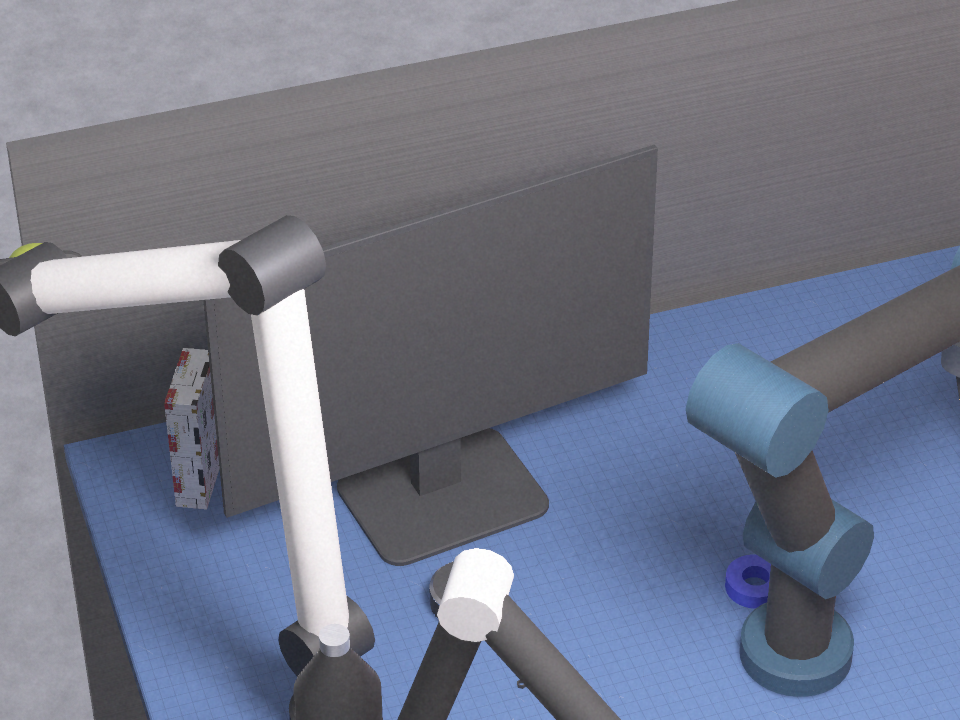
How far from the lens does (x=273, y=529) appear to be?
316.0cm

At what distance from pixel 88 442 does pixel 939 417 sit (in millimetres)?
1054

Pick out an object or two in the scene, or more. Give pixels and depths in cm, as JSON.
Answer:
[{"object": "monitor", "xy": [452, 353], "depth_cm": 305.1}, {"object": "box", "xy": [192, 430], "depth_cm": 310.2}]

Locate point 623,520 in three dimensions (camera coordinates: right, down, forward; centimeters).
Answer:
(17.1, 19.1, 316.8)

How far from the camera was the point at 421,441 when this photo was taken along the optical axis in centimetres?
311.6

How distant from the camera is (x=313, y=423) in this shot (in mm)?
2640

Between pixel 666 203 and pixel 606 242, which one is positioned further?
pixel 666 203

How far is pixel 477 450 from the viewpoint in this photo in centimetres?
324.7

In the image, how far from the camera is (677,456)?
3.252 metres

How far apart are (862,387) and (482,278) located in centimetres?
49.7

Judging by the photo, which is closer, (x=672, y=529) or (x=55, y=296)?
(x=55, y=296)

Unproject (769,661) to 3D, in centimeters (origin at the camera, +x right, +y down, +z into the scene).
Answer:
(32.1, 33.5, 295.0)

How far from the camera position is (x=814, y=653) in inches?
116.12

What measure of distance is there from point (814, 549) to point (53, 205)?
0.961 meters

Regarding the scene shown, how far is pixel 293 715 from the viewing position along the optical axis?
2895 millimetres

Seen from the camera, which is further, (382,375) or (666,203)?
(666,203)

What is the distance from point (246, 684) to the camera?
297.5cm

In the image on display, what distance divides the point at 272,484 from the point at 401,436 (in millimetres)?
164
